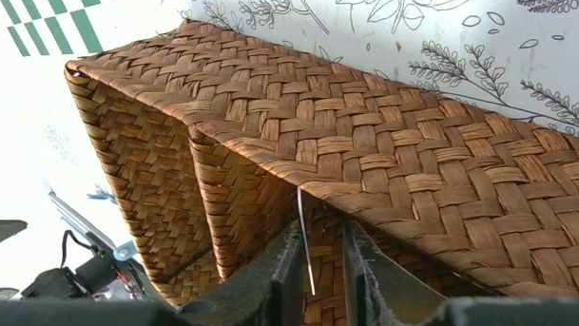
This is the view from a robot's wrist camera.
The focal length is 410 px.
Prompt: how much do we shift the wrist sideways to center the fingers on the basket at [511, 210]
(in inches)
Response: right by 2.1

